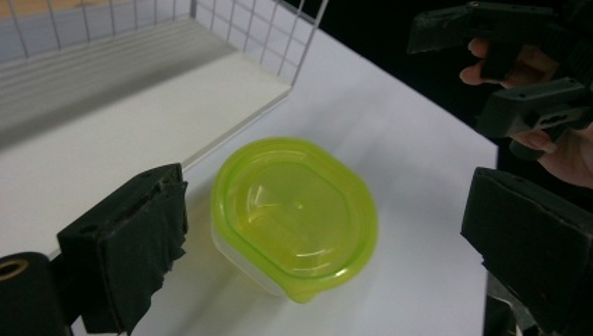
Query: Point to any container, then give the depth in cm.
Result: <294, 213>, 18 cm
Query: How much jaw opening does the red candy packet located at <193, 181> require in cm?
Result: no red candy packet visible
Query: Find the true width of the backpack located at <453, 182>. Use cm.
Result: no backpack in view
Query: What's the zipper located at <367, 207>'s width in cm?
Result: zipper not found
